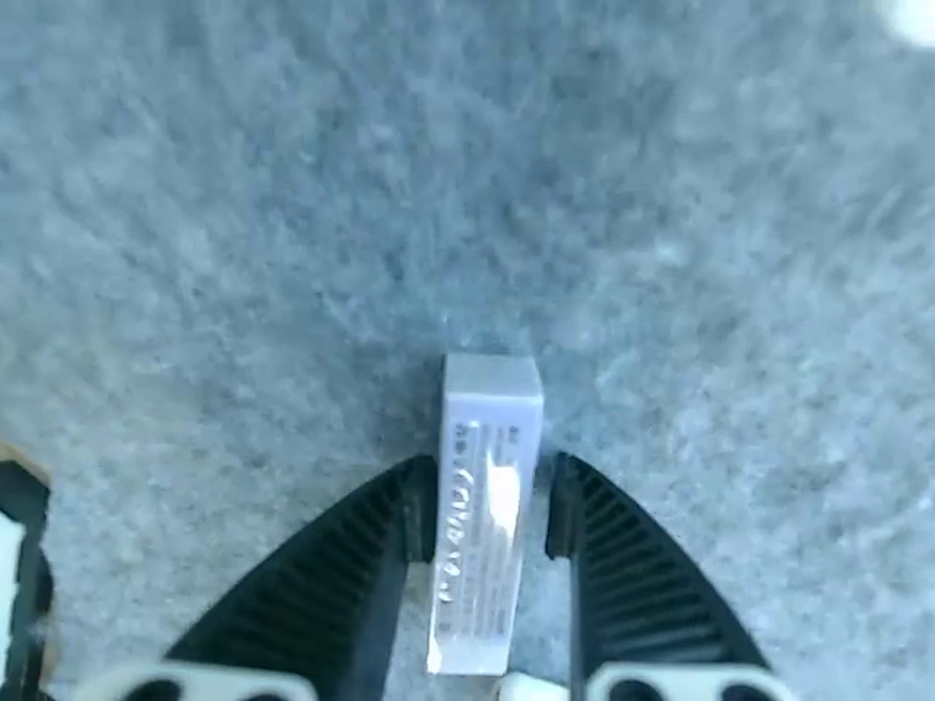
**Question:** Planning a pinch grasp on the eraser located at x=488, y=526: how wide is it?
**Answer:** 0.013 metres

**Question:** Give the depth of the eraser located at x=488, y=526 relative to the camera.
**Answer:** 0.101 metres

